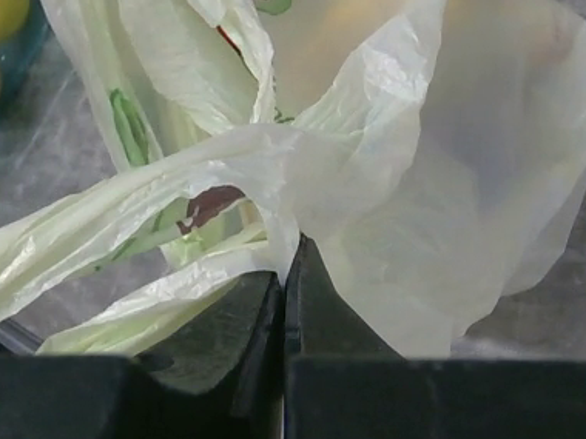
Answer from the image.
Estimate the camera's range to point <279, 273>. (Unit: cm) Round it. Leave out the unit.
Answer: 12
Tell me which of point <464, 316> and point <501, 344> is more distant from the lens.
Answer: point <501, 344>
how far between point <330, 304> and point <560, 338>
(Unit: cm) Round it. Leave out the unit.
Answer: 25
